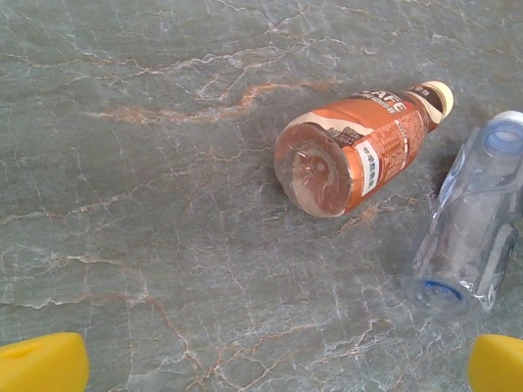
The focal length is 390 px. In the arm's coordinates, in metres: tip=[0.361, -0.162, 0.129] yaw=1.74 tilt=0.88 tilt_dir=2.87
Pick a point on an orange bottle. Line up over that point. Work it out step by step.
Orange bottle: pixel (339, 152)
Spot straight below the gripper: (175, 346)
Offset right in the image: about 0.061 m
Offset up in the image: about 0.090 m
Image right, in the arm's axes = (cos(yaw), sin(yaw)) = (cos(1.74), sin(1.74)) = (-0.168, 0.986)
Image up, in the arm's axes = (-sin(yaw), cos(yaw)) = (-0.986, -0.168)
Move = offset right * image right + offset up * image up = 0.061 * (-0.168, 0.986) + 0.090 * (-0.986, -0.168) = (-0.099, 0.045) m
Target = tip + move = (0.361, -0.162) + (-0.099, 0.045) = (0.262, -0.117) m
Distance to move = sqrt((-0.099)^2 + 0.045^2) = 0.109 m
Already lined up (within 0.02 m)? 0.109 >= 0.02, so no
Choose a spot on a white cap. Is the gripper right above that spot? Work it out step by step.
White cap: pixel (515, 116)
Spot straight below the gripper: (175, 346)
Offset right in the image: about 0.246 m
Offset up in the image: about 0.168 m
Image right, in the arm's axes = (cos(yaw), sin(yaw)) = (cos(1.74), sin(1.74)) = (-0.168, 0.986)
Image up, in the arm's axes = (-sin(yaw), cos(yaw)) = (-0.986, -0.168)
Move = offset right * image right + offset up * image up = 0.246 * (-0.168, 0.986) + 0.168 * (-0.986, -0.168) = (-0.207, 0.214) m
Target = tip + move = (0.361, -0.162) + (-0.207, 0.214) = (0.154, 0.052) m
Distance to move = sqrt((-0.207)^2 + 0.214^2) = 0.298 m
Lined up (within 0.02 m)? 0.298 >= 0.02, so no
